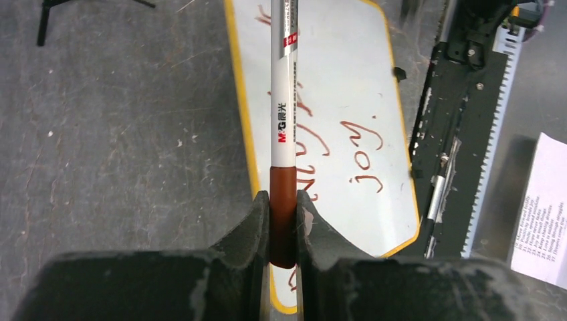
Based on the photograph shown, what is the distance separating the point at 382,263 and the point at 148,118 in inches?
18.92

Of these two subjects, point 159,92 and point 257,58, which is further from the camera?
point 159,92

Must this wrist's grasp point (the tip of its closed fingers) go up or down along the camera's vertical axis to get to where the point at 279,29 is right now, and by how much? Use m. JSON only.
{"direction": "up", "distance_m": 0.069}

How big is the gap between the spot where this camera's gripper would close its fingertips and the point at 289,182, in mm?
37

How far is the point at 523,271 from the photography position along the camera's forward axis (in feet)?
1.361

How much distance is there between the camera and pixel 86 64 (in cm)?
44.9

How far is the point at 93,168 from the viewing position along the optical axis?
44.6 centimetres

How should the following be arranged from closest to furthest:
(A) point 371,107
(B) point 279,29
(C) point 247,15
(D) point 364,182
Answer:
(B) point 279,29 < (C) point 247,15 < (D) point 364,182 < (A) point 371,107

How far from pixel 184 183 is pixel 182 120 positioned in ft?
0.325

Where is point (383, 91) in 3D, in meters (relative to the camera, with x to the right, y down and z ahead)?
(0.134, -0.097, 0.405)

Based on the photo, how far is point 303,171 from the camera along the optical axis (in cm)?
28.7

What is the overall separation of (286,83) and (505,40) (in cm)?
52.5

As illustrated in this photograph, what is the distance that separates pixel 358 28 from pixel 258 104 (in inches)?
8.31

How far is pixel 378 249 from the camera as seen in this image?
35.4 cm

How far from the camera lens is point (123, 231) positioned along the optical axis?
0.444m

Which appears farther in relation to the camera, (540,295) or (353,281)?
(540,295)

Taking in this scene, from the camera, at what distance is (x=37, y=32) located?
44.8 centimetres

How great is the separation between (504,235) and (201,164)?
0.489m

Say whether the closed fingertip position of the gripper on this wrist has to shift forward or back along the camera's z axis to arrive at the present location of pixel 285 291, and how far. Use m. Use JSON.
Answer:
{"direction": "forward", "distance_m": 0.107}

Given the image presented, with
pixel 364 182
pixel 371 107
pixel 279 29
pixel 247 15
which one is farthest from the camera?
pixel 371 107

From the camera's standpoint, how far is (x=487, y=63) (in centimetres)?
45.6

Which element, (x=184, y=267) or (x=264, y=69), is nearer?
(x=184, y=267)

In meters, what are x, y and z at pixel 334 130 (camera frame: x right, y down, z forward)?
(0.052, -0.034, 0.326)

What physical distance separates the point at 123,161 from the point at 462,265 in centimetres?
49.7

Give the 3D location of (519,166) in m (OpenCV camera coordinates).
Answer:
(0.370, 0.009, 0.456)

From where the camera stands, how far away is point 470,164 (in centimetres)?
45.4

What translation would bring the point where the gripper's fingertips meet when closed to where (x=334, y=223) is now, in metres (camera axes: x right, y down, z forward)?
(0.051, 0.047, 0.159)
